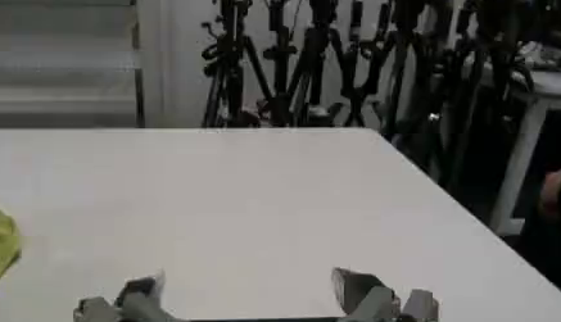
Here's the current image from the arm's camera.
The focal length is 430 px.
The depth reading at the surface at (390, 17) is 1.53 m.
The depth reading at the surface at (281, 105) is 1.34 m.
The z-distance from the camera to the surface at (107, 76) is 1.35 m.
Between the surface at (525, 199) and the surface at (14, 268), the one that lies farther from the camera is the surface at (525, 199).
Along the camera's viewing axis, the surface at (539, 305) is 0.38 m out.
